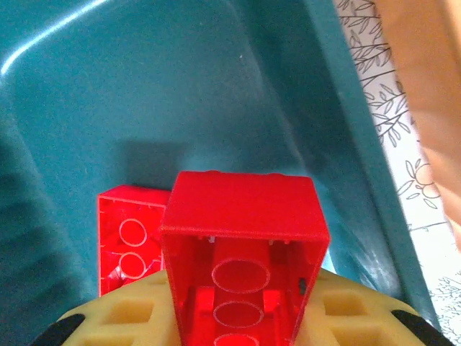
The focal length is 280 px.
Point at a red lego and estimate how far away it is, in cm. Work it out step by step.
Position in the image: (245, 237)
Endpoints: (165, 258), (323, 258)
Size in the image = 323 - 165 = 158 px
Real size ≈ 3.3 cm
Distance from the camera = focal length × real size / size in the image = 280 × 3.3 / 158 = 5.8 cm
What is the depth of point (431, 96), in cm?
10.9
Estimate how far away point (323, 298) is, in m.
0.069
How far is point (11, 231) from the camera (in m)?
0.135
